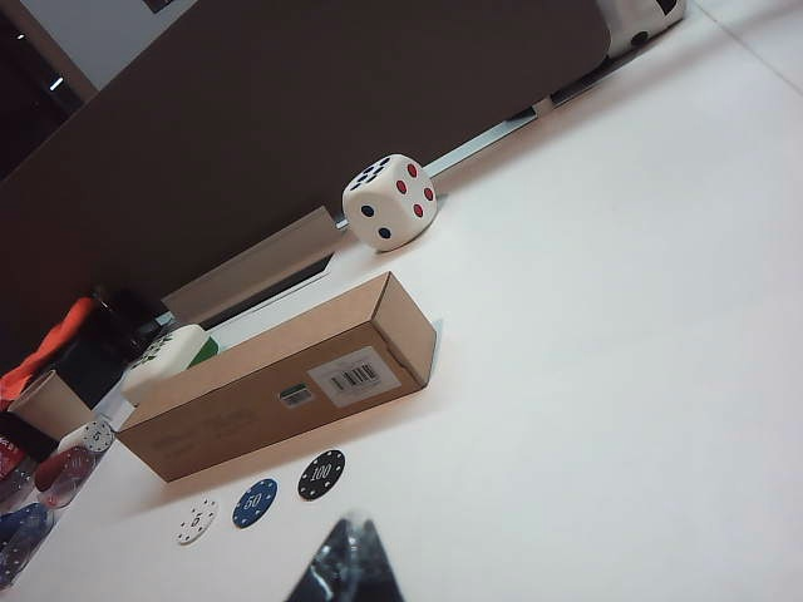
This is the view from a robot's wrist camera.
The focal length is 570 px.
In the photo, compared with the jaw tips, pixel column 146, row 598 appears lower.
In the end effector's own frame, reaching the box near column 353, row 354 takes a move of 3.5 cm to the left, 15.9 cm down and 25.6 cm forward.
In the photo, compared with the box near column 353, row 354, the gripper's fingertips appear lower.
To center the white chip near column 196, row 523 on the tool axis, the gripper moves 15.9 cm to the left and 29.6 cm down.
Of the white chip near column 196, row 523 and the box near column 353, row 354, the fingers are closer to the box.
